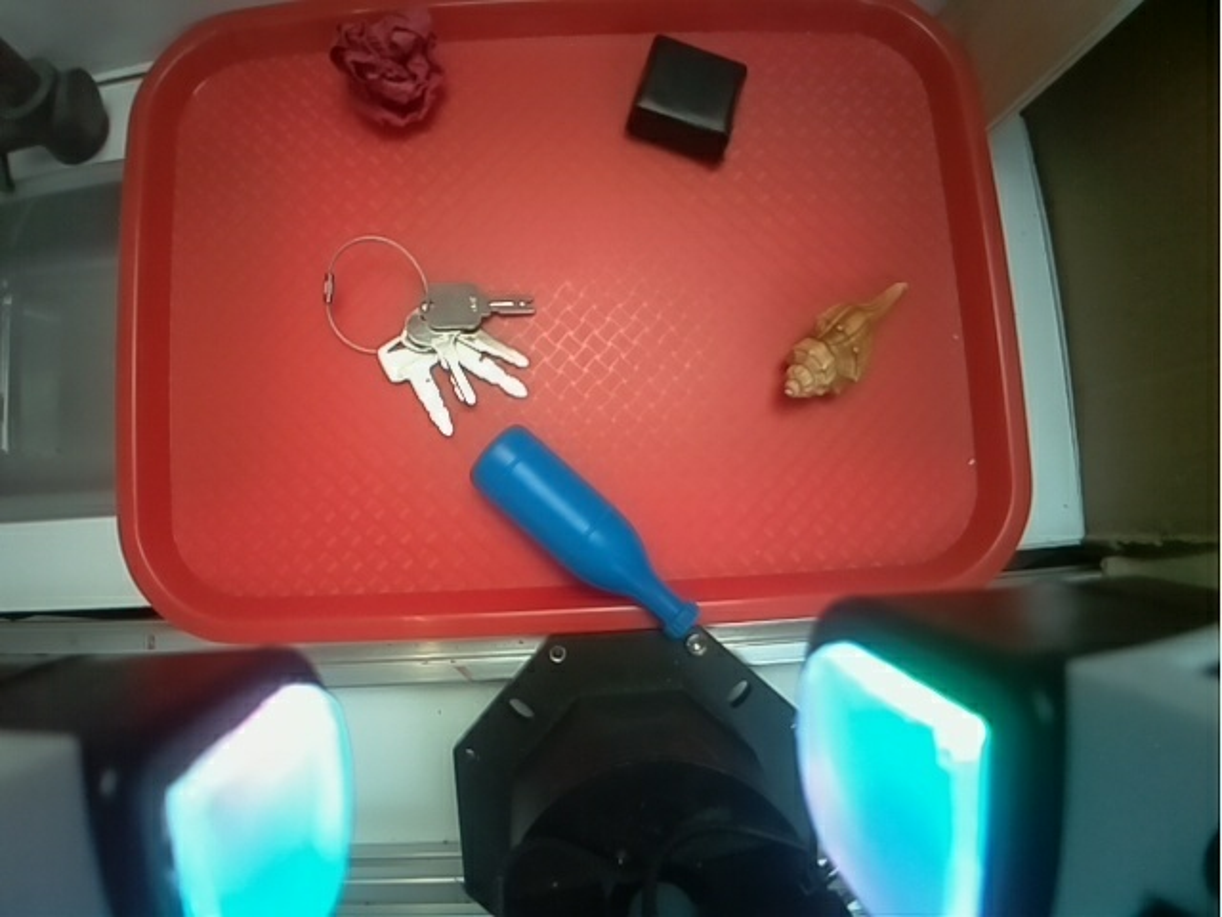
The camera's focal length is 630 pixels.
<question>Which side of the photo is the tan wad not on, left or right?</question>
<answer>left</answer>
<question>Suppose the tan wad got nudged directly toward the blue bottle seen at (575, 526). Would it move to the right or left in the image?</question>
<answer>left</answer>
